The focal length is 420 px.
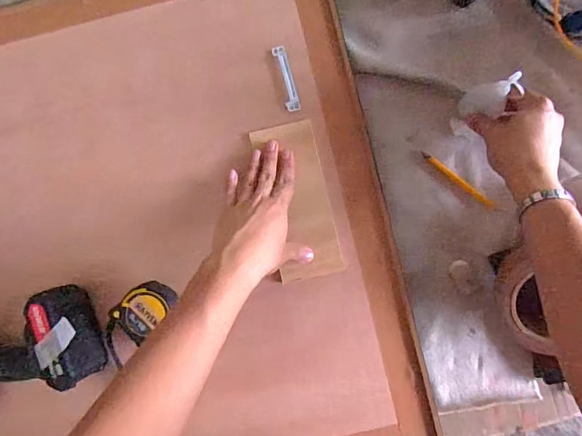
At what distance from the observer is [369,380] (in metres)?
0.498

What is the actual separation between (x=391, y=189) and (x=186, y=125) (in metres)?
0.273

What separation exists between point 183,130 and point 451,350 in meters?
0.433

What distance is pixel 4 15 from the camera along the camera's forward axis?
56.7 cm

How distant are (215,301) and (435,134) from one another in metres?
0.341

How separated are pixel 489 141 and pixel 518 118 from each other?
0.034 meters

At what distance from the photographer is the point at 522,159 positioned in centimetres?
41.6

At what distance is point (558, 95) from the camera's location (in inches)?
20.69

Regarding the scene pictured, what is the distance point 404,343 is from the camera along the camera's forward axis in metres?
0.495

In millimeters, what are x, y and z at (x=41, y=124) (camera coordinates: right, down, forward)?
(-334, -125, 565)

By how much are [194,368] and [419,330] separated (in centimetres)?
28.8

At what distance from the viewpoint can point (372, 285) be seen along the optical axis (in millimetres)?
499

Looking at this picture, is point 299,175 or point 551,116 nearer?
point 551,116

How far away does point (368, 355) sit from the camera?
0.501m

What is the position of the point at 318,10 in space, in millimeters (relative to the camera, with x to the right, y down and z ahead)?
(33, -255, 519)

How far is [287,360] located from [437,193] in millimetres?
274

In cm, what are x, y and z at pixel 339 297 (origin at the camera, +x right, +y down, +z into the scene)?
(5.8, 9.5, 50.5)

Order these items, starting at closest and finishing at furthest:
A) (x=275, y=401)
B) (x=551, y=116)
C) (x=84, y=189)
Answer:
(x=551, y=116) < (x=275, y=401) < (x=84, y=189)

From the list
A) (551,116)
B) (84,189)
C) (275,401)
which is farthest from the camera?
(84,189)

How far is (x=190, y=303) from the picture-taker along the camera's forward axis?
36.2cm

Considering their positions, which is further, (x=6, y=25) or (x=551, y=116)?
(x=6, y=25)

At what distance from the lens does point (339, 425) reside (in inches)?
19.51

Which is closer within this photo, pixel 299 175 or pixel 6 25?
pixel 299 175
